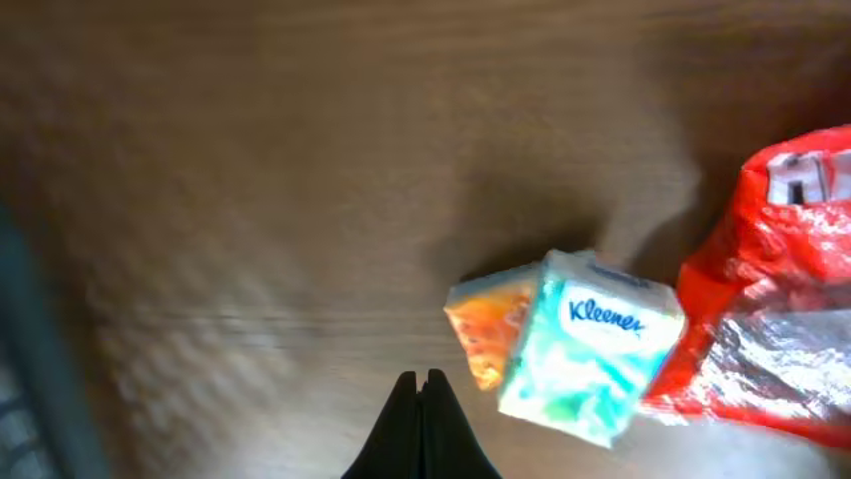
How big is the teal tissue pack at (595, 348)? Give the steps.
Real size ≈ 7.4 cm
Edges: (567, 432), (621, 273)
Size in the image = √((621 − 567)² + (432 − 273)²) = 168 px
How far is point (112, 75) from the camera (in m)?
0.239
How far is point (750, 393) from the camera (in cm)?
17.9
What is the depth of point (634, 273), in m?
0.208
